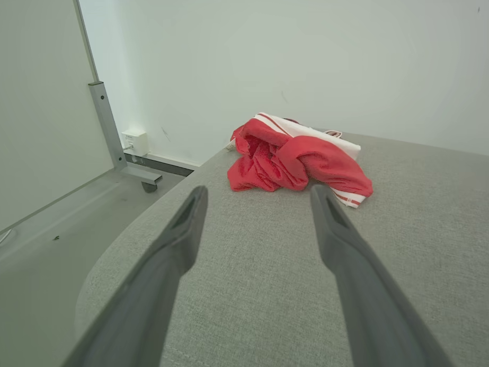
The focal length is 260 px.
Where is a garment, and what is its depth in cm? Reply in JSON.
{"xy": [291, 154], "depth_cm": 29.1}
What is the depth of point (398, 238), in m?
0.268
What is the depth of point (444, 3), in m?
0.517
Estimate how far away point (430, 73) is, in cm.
57.8
